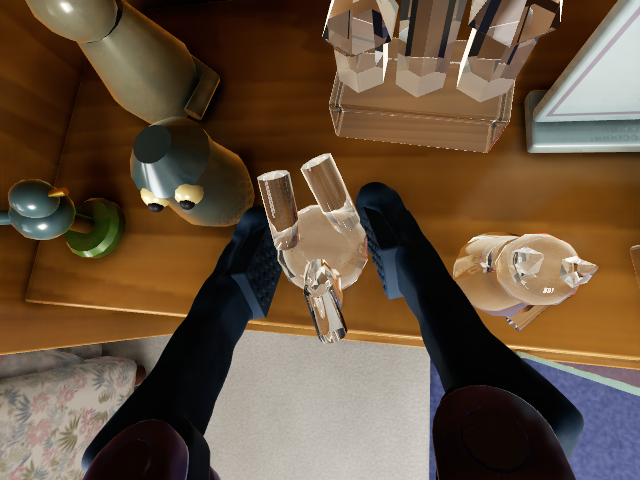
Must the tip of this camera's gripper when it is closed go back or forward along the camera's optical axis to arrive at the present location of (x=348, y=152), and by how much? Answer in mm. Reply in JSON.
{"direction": "forward", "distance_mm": 37}

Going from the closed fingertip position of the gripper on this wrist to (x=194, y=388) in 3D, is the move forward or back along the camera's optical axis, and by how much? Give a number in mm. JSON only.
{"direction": "back", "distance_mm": 57}

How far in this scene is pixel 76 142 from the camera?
20.9 centimetres

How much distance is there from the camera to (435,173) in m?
0.162

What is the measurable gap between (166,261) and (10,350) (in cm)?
10.7

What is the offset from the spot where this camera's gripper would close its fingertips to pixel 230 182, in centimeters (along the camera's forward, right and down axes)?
(0.9, -4.1, -2.0)

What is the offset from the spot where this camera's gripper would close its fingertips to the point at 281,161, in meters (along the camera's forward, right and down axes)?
(0.043, -0.022, -0.038)

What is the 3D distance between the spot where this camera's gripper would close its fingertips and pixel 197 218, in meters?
0.059

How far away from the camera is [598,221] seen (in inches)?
5.65

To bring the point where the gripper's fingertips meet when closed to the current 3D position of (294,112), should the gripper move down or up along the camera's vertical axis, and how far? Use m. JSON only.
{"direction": "up", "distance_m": 0.067}

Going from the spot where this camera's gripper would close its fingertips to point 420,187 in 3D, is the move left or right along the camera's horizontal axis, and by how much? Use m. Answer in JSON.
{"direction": "right", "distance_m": 0.050}

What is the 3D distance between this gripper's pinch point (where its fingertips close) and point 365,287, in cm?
4.2

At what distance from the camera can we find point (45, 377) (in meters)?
0.534

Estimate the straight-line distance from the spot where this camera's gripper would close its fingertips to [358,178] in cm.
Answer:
4.7

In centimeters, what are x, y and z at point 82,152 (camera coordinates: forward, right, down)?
(20.6, -15.3, -5.6)

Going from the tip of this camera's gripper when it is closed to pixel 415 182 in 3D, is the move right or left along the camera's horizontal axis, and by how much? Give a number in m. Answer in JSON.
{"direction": "right", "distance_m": 0.048}

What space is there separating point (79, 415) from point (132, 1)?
67.6 centimetres

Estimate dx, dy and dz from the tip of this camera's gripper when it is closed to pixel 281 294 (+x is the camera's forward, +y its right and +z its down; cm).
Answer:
(2.7, -2.0, 3.3)

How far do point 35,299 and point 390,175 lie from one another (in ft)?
0.710

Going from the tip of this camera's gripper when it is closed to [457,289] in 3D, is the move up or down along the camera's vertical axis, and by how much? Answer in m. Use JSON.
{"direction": "down", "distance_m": 0.018}
